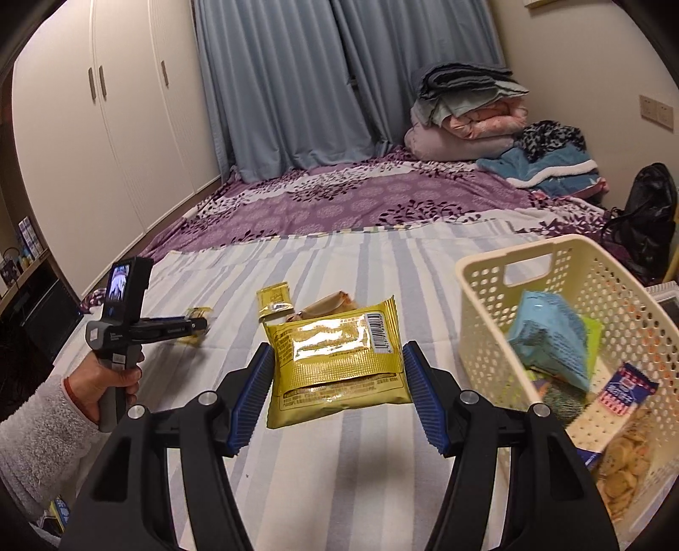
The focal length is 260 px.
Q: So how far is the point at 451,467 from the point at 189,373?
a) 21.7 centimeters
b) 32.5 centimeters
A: b)
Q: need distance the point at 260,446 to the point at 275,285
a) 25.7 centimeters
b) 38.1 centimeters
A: a)
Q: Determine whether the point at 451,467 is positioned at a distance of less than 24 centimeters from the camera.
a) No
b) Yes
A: b)
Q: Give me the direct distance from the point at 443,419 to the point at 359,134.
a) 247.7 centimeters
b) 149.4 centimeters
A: b)
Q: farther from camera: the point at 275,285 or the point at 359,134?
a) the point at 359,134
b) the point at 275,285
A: a)
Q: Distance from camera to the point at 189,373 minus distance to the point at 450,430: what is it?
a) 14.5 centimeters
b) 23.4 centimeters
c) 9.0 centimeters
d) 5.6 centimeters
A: b)
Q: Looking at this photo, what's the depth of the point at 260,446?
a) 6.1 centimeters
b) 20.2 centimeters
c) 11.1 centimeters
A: b)
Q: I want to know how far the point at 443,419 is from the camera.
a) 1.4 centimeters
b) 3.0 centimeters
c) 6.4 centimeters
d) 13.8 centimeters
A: c)
